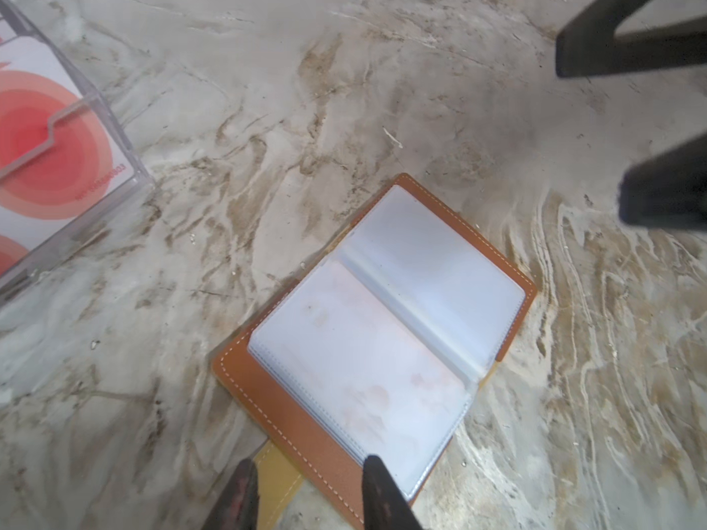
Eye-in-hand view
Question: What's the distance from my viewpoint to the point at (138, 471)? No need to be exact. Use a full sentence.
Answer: The point at (138, 471) appears at a camera distance of 12 centimetres.

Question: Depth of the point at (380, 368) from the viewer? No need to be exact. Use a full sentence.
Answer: Seen from the camera, the point at (380, 368) lies at a depth of 16 centimetres.

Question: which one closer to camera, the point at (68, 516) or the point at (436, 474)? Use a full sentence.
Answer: Out of the point at (68, 516) and the point at (436, 474), closest to the camera is the point at (68, 516).

